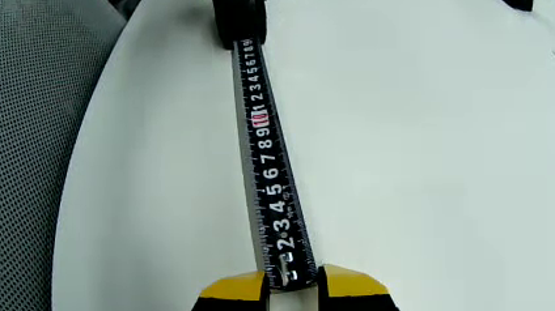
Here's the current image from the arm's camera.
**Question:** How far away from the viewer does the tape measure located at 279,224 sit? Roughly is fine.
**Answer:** around 13 centimeters

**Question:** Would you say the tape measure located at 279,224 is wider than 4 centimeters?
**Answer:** no

